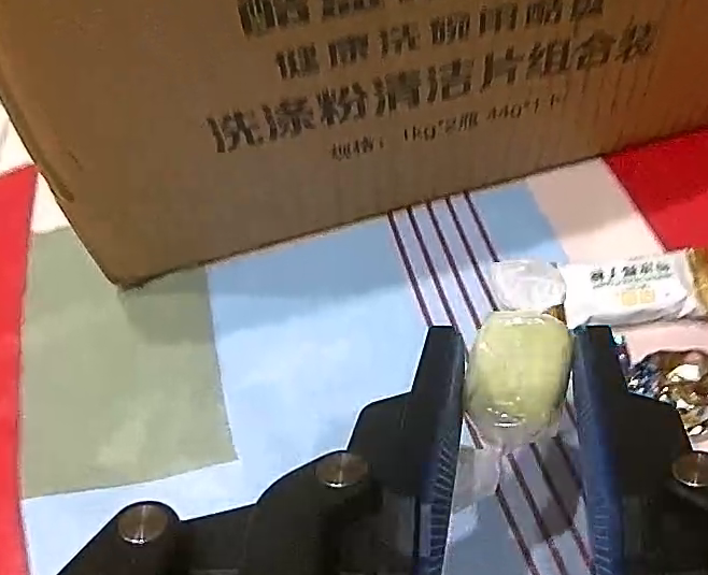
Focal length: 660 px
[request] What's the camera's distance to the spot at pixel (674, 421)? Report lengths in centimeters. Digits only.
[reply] 8.7
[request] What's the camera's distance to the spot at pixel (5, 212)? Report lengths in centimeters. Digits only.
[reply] 24.5
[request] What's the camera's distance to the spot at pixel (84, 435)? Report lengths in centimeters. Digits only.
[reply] 18.7
